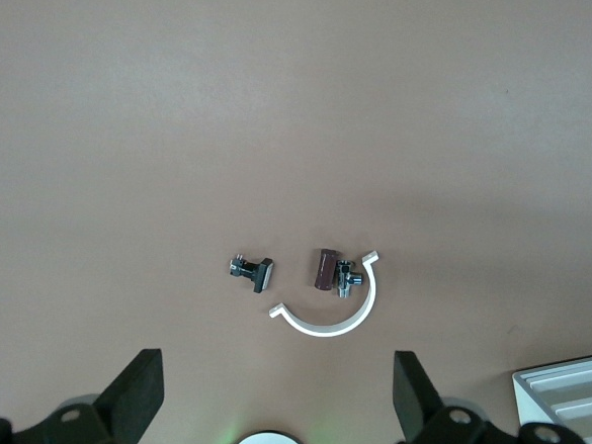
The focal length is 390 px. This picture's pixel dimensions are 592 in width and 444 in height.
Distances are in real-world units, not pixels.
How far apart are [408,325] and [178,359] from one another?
0.399 meters

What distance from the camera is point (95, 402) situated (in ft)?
0.378

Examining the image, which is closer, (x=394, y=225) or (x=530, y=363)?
(x=394, y=225)

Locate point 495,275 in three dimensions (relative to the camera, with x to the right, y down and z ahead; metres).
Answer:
(0.323, 0.087, 0.626)

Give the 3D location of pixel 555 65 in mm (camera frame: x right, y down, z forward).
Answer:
(373, -226, 554)

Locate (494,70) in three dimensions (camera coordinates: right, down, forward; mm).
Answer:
(287, -220, 559)

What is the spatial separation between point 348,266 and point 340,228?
6.2 centimetres

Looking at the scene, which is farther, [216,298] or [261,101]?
[216,298]

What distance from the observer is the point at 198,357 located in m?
0.679

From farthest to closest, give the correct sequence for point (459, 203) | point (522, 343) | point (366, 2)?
point (522, 343)
point (459, 203)
point (366, 2)

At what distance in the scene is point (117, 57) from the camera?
578mm

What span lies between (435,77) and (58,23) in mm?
553

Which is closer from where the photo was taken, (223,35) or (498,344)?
(223,35)

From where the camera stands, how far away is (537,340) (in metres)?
0.648

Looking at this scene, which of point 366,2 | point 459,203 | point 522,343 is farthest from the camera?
point 522,343

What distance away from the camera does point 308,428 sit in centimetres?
70.2

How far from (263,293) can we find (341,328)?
14.0cm

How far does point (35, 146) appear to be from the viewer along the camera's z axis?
61.1 centimetres

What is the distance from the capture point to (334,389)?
0.682 meters

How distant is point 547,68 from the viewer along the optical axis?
556 millimetres

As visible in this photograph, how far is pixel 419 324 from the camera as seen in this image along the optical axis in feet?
2.130

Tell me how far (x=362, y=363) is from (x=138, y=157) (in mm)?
500

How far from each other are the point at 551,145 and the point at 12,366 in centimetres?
96.7
